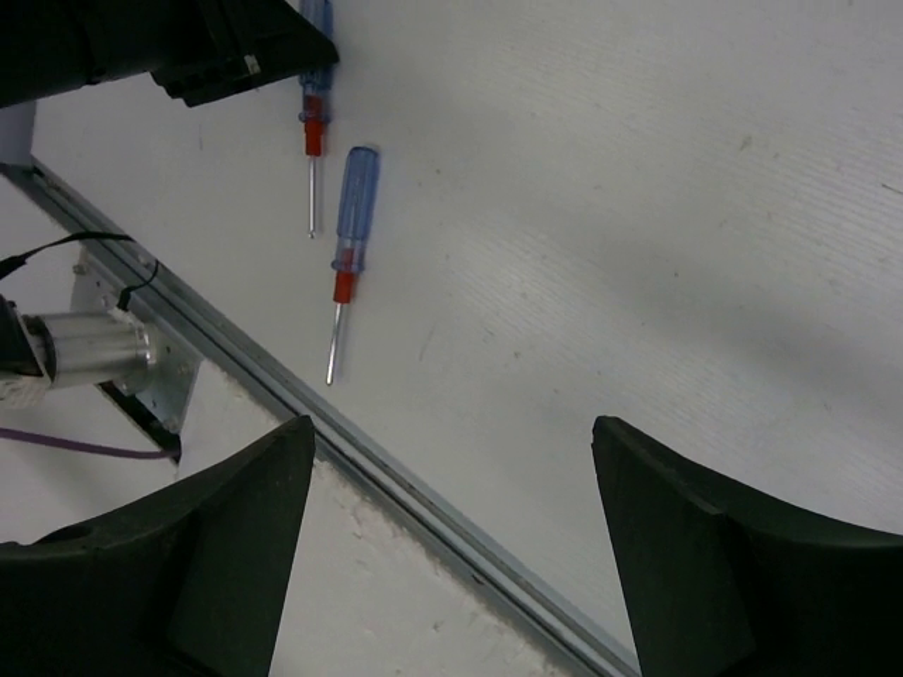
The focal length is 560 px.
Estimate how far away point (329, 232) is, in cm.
38.5
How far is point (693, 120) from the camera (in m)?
0.264
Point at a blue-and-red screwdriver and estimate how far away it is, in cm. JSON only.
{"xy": [361, 165], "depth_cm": 34.9}
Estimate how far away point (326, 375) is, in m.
0.404
